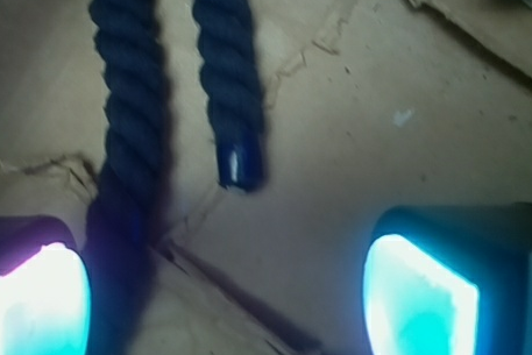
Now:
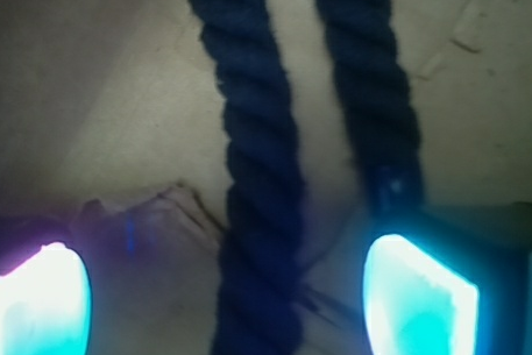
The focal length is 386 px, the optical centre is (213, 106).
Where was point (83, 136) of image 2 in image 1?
[5, 114]
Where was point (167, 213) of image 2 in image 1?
[62, 177]
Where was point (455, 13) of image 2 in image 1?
[319, 20]
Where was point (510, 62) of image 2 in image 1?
[364, 62]
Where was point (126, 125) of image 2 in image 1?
[40, 106]
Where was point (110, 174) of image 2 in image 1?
[25, 145]
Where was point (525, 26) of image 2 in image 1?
[381, 31]
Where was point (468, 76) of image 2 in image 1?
[325, 73]
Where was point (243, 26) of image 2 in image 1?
[124, 28]
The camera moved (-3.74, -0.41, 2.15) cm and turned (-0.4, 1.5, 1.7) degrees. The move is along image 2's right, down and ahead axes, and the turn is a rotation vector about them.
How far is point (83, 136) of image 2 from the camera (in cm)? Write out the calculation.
In image 1: (5, 114)
Lens distortion: small
Without the rotation = (5, 114) rotated by (0.4, -1.5, -1.7) degrees = (-8, 118)
Shift in x = -8 - 83 = -91 px
Pixels from centre = -8 - 213 = -221 px
Depth = (focal length * move right - pixels from centre * move ahead) / shift = (386 * (-3.74) - (-221) * 2.15) / (-91) = (-1443.64 - (-475.15)) / (-91) = -968.49 / (-91) = 10.6 cm
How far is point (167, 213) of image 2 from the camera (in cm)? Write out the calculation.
In image 1: (62, 177)
Lens distortion: small
Without the rotation = (62, 177) rotated by (0.4, -1.5, -1.7) degrees = (53, 180)
Shift in x = 53 - 167 = -114 px
Pixels from centre = 53 - 213 = -160 px
Depth = (focal length * move right - pixels from centre * move ahead) / shift = (386 * (-3.74) - (-160) * 2.15) / (-114) = (-1443.64 - (-344)) / (-114) = -1099.64 / (-114) = 9.6 cm
